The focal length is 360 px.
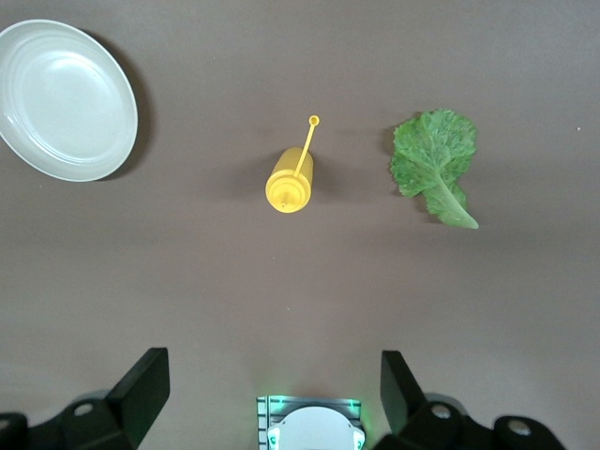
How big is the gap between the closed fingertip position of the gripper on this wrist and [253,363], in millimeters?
525

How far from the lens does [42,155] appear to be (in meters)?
0.50

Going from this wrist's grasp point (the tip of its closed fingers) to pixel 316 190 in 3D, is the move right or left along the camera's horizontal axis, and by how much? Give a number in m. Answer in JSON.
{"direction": "right", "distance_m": 0.031}

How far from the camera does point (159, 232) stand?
557 millimetres

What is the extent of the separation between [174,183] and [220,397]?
0.42 m

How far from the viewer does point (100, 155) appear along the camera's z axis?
19.95 inches

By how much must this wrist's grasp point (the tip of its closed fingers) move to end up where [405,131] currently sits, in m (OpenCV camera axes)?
(0.146, -0.185, 0.311)

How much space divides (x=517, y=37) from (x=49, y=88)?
0.60m

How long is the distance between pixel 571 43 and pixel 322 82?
305 millimetres

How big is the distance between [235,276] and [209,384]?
0.24 metres

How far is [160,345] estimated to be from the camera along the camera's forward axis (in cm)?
64.1

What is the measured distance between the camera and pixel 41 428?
105 millimetres

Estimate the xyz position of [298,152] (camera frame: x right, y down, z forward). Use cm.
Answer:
(-0.5, -9.5, 46.4)

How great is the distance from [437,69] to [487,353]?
47.5 cm

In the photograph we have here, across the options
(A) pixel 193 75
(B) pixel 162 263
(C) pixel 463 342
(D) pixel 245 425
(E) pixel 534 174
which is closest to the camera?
(A) pixel 193 75

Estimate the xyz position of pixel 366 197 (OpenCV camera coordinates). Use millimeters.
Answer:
(92, -43, 523)

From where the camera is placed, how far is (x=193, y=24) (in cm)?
44.6

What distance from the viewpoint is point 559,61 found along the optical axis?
0.45 meters

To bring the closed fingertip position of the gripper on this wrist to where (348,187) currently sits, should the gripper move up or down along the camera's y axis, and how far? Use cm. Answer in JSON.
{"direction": "up", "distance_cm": 11.5}

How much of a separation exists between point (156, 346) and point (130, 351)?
5.0 centimetres

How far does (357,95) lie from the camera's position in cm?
47.1

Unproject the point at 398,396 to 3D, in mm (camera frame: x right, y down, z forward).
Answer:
(32, 56, 120)

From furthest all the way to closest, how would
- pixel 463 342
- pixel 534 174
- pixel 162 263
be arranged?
pixel 463 342
pixel 162 263
pixel 534 174

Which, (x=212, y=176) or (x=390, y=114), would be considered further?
(x=212, y=176)

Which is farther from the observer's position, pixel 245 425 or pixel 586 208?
pixel 245 425

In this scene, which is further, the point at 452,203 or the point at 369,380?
the point at 369,380

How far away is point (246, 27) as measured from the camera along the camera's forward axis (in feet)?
1.46
